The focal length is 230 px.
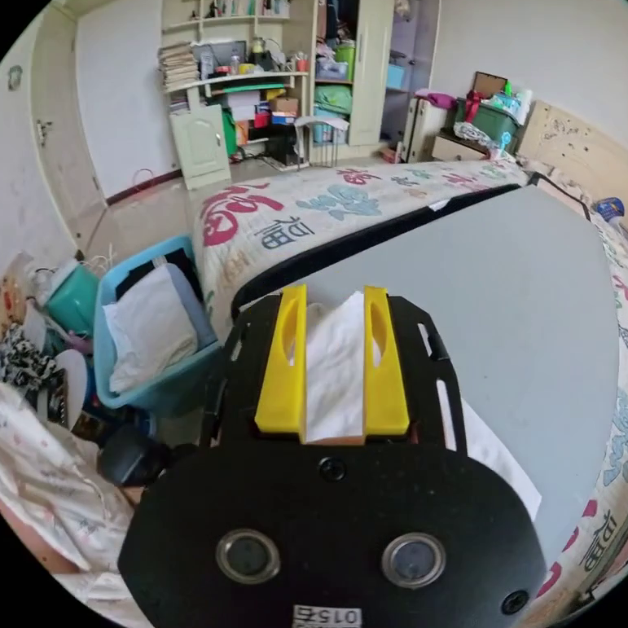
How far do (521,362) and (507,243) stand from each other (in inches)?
10.83

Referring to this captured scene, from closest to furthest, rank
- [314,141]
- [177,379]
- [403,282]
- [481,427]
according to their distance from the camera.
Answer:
1. [481,427]
2. [403,282]
3. [177,379]
4. [314,141]

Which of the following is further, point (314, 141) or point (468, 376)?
point (314, 141)

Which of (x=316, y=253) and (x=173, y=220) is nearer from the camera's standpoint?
(x=316, y=253)

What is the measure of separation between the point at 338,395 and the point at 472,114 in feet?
9.609

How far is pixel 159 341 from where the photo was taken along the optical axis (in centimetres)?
57.0

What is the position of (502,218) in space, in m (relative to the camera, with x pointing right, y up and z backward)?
(0.447, 0.219, -0.401)

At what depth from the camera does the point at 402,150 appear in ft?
7.832

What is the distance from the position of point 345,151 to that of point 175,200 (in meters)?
2.227

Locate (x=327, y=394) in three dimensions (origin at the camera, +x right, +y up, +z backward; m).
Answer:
(0.011, -0.068, -0.190)

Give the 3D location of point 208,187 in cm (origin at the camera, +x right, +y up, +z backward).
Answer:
(-119.5, 135.7, -216.1)

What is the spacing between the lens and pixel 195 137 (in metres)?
1.750

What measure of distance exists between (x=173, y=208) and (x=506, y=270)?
8.582 ft

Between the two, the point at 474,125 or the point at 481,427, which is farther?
the point at 474,125

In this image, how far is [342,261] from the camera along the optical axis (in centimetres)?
29.1

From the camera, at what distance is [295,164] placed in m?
2.335

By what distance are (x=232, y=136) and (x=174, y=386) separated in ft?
8.978

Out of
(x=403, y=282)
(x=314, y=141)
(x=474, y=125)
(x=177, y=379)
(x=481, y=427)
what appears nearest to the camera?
(x=481, y=427)

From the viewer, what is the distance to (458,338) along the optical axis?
21.4 centimetres

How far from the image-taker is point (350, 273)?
0.277m

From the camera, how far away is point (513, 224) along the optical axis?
0.386 meters

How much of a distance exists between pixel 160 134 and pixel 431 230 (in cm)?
341.7

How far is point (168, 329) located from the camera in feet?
1.956
